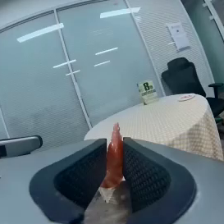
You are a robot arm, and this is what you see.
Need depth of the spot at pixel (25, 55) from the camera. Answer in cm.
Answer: Somewhere near 131.4 centimetres.
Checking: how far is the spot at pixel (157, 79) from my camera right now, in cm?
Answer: It's roughly 164.1 centimetres from the lens.
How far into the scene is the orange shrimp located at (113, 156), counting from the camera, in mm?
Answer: Its depth is about 116 millimetres.
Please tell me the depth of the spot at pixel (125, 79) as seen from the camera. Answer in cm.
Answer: 157.2 centimetres.
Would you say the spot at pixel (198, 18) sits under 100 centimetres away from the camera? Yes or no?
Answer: no
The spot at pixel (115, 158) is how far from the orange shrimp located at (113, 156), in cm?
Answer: My estimate is 0.3 centimetres.
